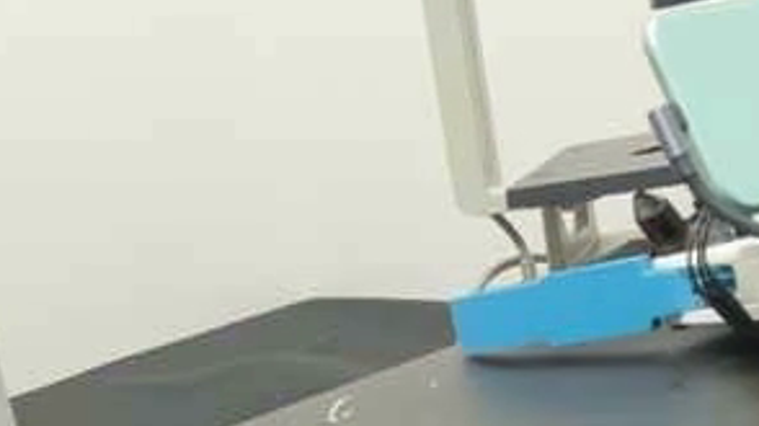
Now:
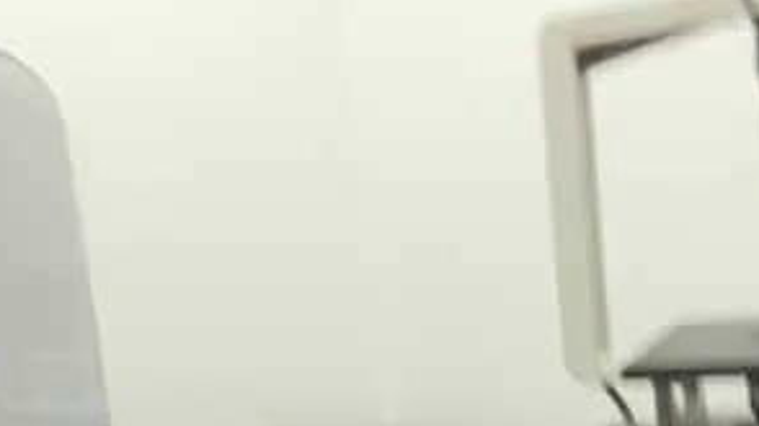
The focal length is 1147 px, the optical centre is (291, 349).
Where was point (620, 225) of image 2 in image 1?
[505, 60]
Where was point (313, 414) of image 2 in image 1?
[216, 284]
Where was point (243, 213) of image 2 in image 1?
[121, 80]
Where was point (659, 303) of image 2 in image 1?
[548, 136]
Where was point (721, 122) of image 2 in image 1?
out of view
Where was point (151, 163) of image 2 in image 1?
[16, 34]
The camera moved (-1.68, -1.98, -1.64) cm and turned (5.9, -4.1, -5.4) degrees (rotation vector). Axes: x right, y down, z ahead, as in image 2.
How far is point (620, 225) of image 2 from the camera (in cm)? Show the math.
Same point in image 1: (505, 60)
Lens distortion: small
Without the rotation = (505, 60) rotated by (-5.9, 4.1, 5.4) degrees = (607, 204)
Disparity in y = 204 − 225 = -21 px
Pixels from centre = 204 − 349 = -145 px
Depth = (focal length × move down − pixels from centre × move ahead) ÷ disparity = (1147 × (-1.98) − (-145) × (-1.64)) ÷ (-21) = (-2271.06 − 237.8) ÷ (-21) = -2508.86 ÷ (-21) = 119.5 cm
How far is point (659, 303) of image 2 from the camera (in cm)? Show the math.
Same point in image 1: (548, 136)
Lens distortion: small
Without the rotation = (548, 136) rotated by (-5.9, 4.1, 5.4) degrees = (645, 282)
Disparity in y = 282 − 303 = -21 px
Pixels from centre = 282 − 349 = -67 px
Depth = (focal length × move down − pixels from centre × move ahead) ÷ disparity = (1147 × (-1.98) − (-67) × (-1.64)) ÷ (-21) = (-2271.06 − 109.88) ÷ (-21) = -2380.94 ÷ (-21) = 113.4 cm
